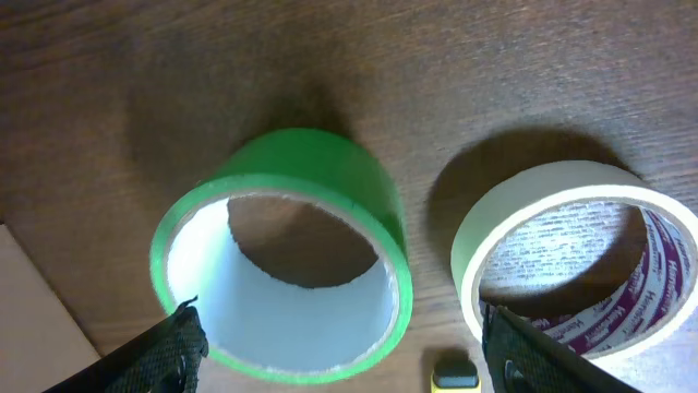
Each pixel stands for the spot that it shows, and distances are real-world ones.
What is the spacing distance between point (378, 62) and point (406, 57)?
0.41 inches

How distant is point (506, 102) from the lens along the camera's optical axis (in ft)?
0.446

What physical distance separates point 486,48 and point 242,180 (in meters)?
0.099

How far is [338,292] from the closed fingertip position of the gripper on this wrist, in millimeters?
83

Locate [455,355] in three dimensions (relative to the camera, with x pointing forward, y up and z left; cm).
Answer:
(19.5, -8.9, -6.1)

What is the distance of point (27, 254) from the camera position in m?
0.192

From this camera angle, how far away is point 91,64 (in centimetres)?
14.4

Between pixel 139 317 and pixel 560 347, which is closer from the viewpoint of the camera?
pixel 560 347

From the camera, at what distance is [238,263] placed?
0.561 ft

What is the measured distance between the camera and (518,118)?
138 mm

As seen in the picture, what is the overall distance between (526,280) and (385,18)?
0.440 ft

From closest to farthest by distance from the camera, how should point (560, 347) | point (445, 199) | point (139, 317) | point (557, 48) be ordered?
point (560, 347)
point (557, 48)
point (445, 199)
point (139, 317)

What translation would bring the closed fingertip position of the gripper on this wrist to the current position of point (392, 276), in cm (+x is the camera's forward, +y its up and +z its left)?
(2.0, 0.8, -1.5)

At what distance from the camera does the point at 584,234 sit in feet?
0.513

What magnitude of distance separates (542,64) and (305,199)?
0.329ft

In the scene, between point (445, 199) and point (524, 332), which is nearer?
point (524, 332)

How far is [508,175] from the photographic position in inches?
5.84

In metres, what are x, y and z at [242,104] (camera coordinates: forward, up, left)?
(0.146, 0.037, 0.043)

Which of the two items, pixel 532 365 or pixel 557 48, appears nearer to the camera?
pixel 532 365

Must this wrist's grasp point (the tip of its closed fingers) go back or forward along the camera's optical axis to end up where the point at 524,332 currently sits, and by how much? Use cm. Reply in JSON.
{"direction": "back", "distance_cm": 1.8}

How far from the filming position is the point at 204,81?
0.143 meters

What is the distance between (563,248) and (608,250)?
0.020 m

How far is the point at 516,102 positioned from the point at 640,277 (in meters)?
0.100

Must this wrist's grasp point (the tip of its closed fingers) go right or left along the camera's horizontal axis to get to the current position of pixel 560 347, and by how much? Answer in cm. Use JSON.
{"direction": "right", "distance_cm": 4.3}

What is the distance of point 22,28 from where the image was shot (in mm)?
141

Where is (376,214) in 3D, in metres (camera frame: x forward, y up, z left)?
(0.111, -0.006, -0.010)

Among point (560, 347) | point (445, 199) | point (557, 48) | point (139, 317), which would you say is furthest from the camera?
point (139, 317)
